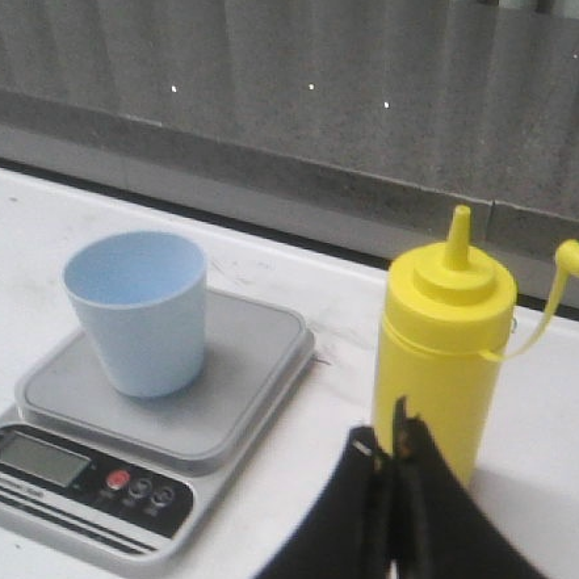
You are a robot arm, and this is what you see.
[request] Suppose the camera were aimed squarely at the cup. Which way, right or left, should it pan to center the bottle at [450, 298]?
[reply] Right.
[request] To slide the bottle at [450, 298] until it touches the cup, which way, left or right, must the bottle at [450, 298] be pushed as seen in the image?
[reply] Left.
[request] If the camera wanted to lean toward the scale at [103, 475], which way would it lean, right or left?
[reply] Left.
